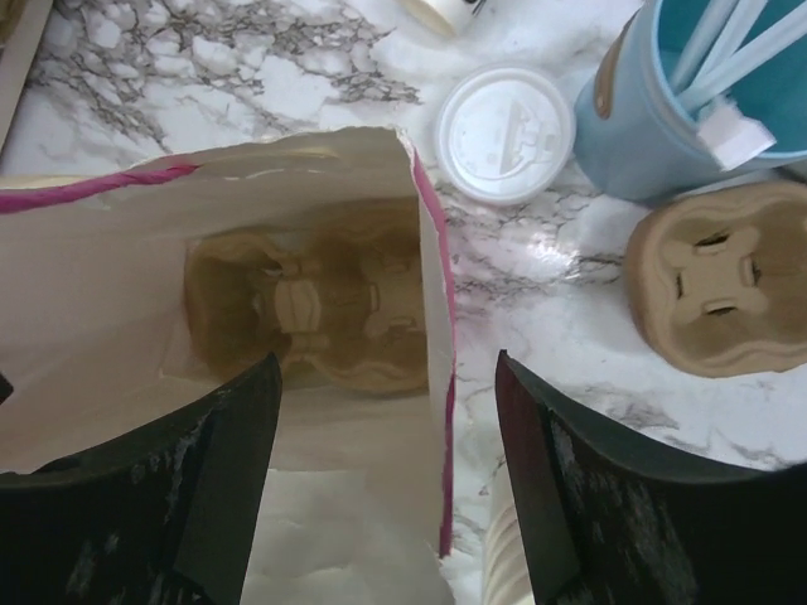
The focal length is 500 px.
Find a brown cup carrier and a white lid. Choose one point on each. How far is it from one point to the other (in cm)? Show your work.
Brown cup carrier: at (715, 264), depth ≈ 31.2 cm
White lid: at (506, 122), depth ≈ 33.8 cm
Gap across the image ≈ 16.2 cm
Depth gap = 33.8 - 31.2 = 2.6 cm
Distance = √(gap across the image² + depth gap²) = √(16.2² + 2.6²) = 16.4 cm
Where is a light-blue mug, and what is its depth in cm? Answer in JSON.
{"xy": [639, 150], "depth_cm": 26.0}
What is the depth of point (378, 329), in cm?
33.3
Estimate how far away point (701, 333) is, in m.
0.303
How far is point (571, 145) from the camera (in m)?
0.322
